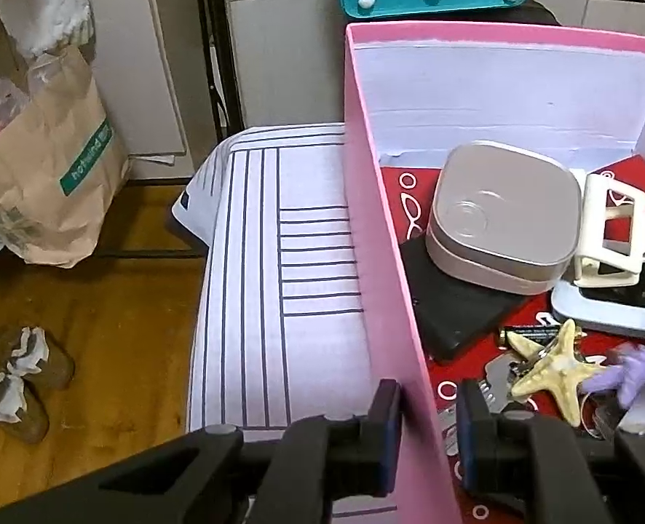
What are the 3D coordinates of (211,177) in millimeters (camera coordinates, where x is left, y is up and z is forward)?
(93, 68, 440)

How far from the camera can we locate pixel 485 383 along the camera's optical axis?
239 mm

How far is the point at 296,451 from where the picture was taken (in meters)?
0.085

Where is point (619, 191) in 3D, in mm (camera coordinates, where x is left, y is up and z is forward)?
(-153, 38, 251)

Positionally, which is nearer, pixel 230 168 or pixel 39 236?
pixel 230 168

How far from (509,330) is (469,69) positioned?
5.68 inches

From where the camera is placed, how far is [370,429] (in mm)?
102

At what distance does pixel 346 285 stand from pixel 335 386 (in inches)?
2.36

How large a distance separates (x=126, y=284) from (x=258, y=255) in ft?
3.142

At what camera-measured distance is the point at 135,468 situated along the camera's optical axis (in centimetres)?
7.6

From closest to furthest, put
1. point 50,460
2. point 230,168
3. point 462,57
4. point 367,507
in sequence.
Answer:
point 367,507 → point 462,57 → point 230,168 → point 50,460

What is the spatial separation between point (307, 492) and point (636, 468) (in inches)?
1.94

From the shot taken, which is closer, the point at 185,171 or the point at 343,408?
the point at 343,408

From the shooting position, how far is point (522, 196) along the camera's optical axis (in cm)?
25.0

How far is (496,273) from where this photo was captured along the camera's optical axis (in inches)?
9.56

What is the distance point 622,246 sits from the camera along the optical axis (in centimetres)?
24.4

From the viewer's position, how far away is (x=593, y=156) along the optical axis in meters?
0.322

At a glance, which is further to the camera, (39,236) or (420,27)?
(39,236)

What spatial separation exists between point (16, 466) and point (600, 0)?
1525 mm

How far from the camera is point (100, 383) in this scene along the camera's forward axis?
1020mm

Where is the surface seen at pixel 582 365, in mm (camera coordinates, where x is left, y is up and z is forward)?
(-120, -49, 230)

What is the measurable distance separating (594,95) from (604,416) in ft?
0.633

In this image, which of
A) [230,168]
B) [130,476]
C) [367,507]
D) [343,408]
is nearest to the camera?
[130,476]
